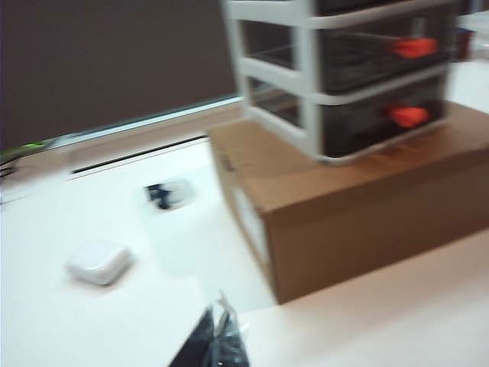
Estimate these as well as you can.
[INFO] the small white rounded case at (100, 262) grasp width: 0.05m
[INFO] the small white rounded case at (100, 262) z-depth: 0.31m
